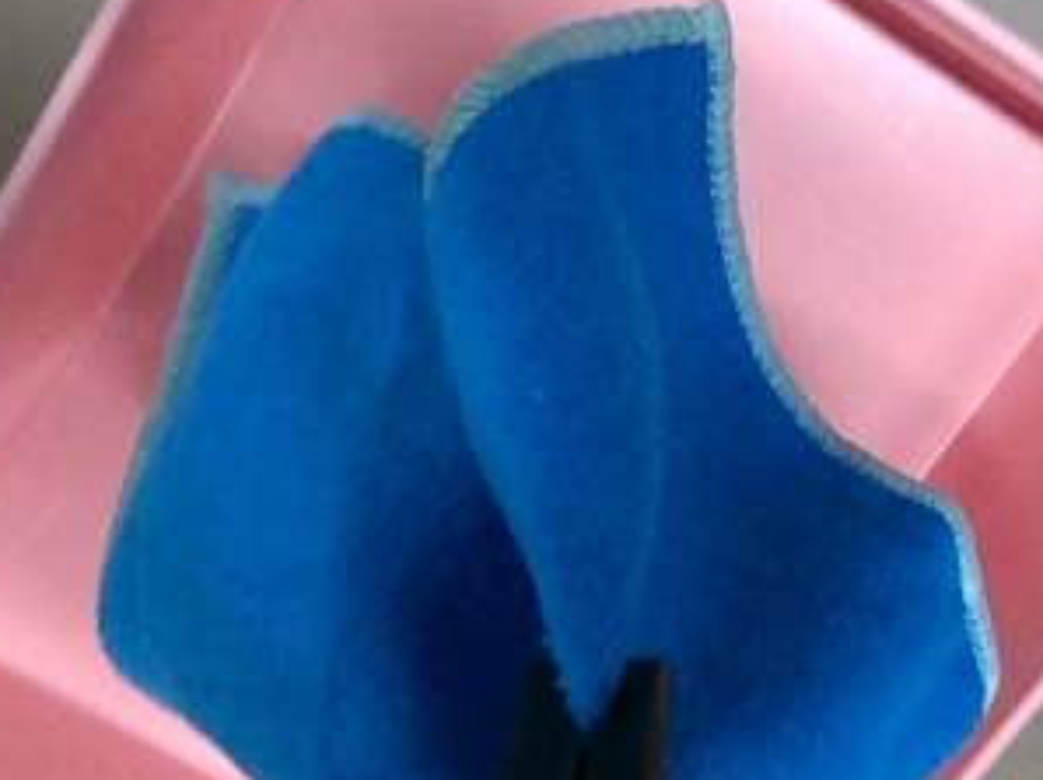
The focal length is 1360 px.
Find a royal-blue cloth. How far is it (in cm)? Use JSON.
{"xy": [484, 417], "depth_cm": 14.3}
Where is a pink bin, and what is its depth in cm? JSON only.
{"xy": [1020, 299], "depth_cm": 37.5}
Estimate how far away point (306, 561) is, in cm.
15.3
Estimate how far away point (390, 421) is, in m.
0.156
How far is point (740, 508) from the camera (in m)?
0.153
